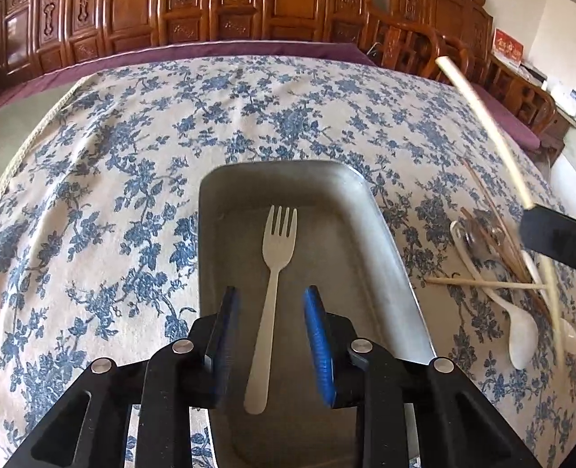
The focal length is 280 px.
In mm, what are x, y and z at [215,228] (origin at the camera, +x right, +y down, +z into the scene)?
(-56, -4, 209)

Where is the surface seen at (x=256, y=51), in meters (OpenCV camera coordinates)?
(-0.105, -0.644, 0.815)

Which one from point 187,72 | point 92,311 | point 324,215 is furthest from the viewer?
point 187,72

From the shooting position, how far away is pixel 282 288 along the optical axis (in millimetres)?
199

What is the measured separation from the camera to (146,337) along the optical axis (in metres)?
0.164

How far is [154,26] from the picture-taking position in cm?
81.0

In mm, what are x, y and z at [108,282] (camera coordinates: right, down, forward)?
(-141, 40, 181)

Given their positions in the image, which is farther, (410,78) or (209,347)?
(410,78)

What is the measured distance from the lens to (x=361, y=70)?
0.512 m

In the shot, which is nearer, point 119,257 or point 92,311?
point 92,311

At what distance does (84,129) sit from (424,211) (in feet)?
1.493

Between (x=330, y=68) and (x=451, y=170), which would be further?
(x=330, y=68)

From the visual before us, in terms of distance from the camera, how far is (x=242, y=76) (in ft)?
1.367

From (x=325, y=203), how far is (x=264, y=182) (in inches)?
2.30

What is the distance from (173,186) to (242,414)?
208 mm

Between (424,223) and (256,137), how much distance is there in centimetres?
20.9

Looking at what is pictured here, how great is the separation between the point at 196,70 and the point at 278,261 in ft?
1.402

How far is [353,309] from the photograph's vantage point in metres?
0.196

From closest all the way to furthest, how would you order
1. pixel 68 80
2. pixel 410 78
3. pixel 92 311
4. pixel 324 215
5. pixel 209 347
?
pixel 209 347 < pixel 92 311 < pixel 324 215 < pixel 410 78 < pixel 68 80

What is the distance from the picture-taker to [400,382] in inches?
2.56

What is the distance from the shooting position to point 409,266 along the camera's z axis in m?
0.226

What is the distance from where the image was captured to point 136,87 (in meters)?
0.375
